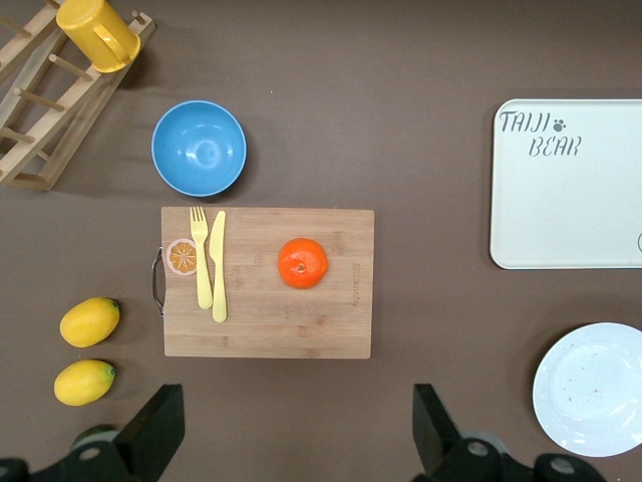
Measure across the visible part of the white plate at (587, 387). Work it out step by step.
True size ≈ 22.0 cm
Opposite edges: (587, 325), (587, 455)
Size in the image = 455 - 325 = 130 px
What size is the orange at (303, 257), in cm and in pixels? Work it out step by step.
True size ≈ 7.2 cm
Opposite edges: (303, 238), (303, 288)
Size in the image = 288 - 238 = 50 px
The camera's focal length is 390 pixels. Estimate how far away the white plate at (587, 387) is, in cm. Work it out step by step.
Distance = focal length * true size / size in the image = 390 * 22.0 / 130 = 66.0 cm
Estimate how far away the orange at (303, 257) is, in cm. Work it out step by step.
Distance = focal length * true size / size in the image = 390 * 7.2 / 50 = 56.2 cm
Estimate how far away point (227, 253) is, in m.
0.60
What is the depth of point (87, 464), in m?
0.10
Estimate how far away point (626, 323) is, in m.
0.64
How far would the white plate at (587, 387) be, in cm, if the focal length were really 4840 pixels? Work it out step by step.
Distance = focal length * true size / size in the image = 4840 * 22.0 / 130 = 819.1 cm
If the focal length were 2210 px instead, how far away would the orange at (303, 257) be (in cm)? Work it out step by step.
Distance = focal length * true size / size in the image = 2210 * 7.2 / 50 = 318.2 cm
